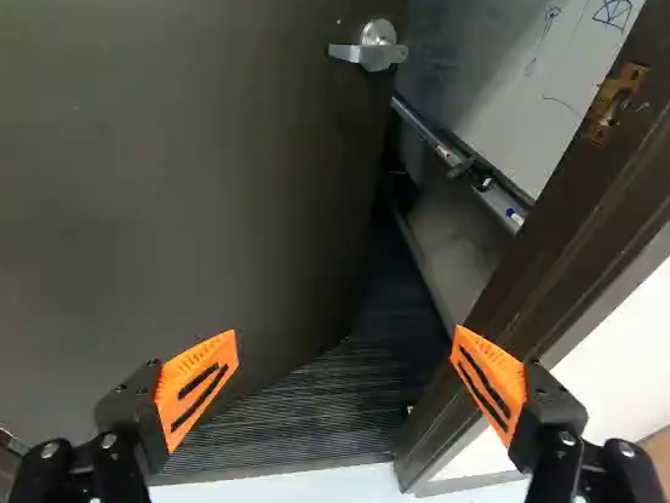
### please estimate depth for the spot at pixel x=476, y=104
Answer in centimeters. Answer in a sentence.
In camera coordinates, the spot at pixel x=476, y=104 has a depth of 103.1 centimeters.

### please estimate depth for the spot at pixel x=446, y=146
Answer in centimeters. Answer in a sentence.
In camera coordinates, the spot at pixel x=446, y=146 has a depth of 117.5 centimeters.

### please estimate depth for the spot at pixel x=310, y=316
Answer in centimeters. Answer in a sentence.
In camera coordinates, the spot at pixel x=310, y=316 has a depth of 99.4 centimeters.

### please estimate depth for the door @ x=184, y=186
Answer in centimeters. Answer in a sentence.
In camera coordinates, the door @ x=184, y=186 has a depth of 53.3 centimeters.

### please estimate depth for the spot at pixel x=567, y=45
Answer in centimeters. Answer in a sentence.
In camera coordinates, the spot at pixel x=567, y=45 has a depth of 67.5 centimeters.

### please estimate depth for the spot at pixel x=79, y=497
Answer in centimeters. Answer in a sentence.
In camera coordinates, the spot at pixel x=79, y=497 has a depth of 9.7 centimeters.

